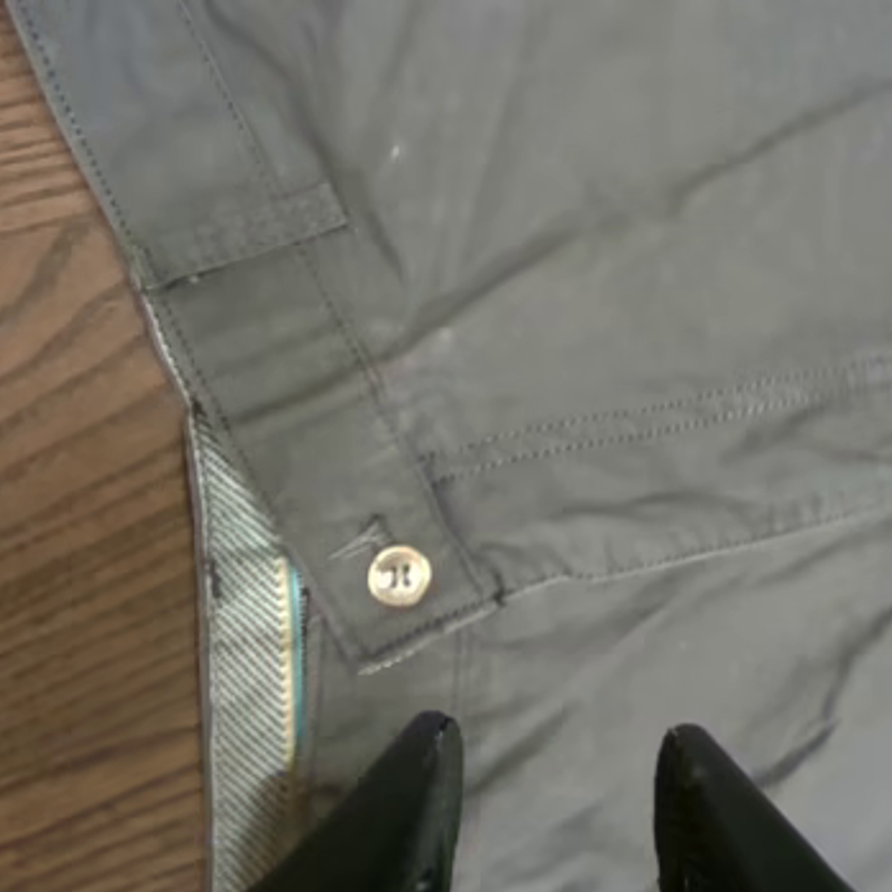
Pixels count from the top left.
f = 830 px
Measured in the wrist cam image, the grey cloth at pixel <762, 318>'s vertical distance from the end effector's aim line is 0.2 cm up.
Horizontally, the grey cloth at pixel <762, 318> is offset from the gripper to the right.
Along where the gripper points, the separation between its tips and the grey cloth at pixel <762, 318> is 16.9 cm.
